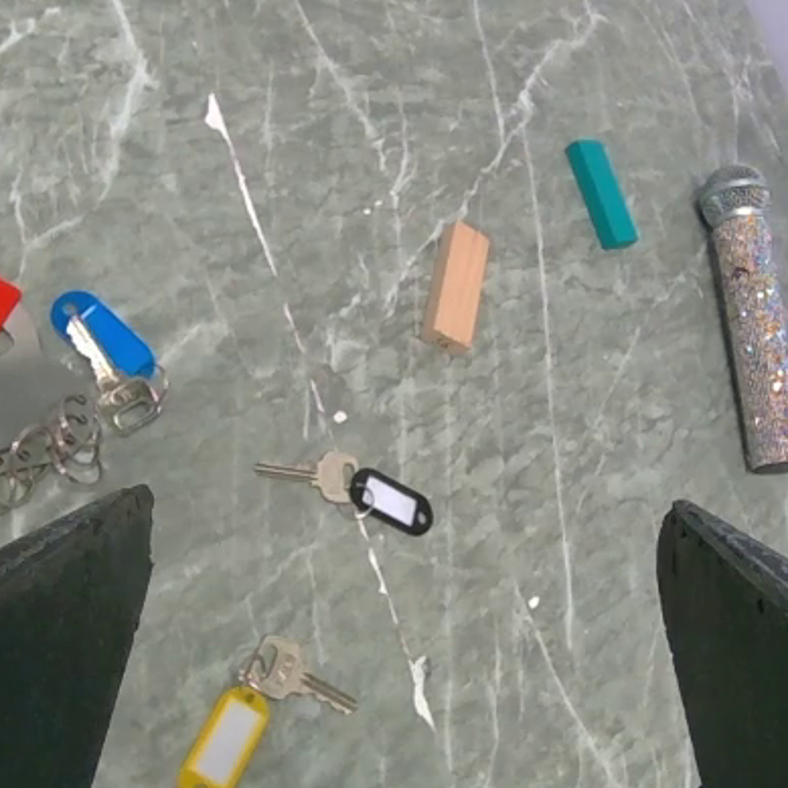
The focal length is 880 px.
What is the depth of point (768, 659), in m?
0.099
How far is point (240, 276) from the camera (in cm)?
41.8
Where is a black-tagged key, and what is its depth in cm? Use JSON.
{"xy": [383, 499], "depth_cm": 42.2}
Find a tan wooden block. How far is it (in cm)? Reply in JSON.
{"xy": [460, 270], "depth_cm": 48.4}
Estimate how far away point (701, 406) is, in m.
0.598
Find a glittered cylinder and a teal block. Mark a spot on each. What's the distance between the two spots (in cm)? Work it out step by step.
Glittered cylinder: at (758, 331), depth ≈ 61.5 cm
Teal block: at (602, 199), depth ≈ 58.4 cm
Offset in the image plane ≈ 14.4 cm
Depth offset = 61.5 - 58.4 = 3.1 cm
Total distance = √(offset in the image plane² + depth offset²) = √(14.4² + 3.1²) = 14.7 cm
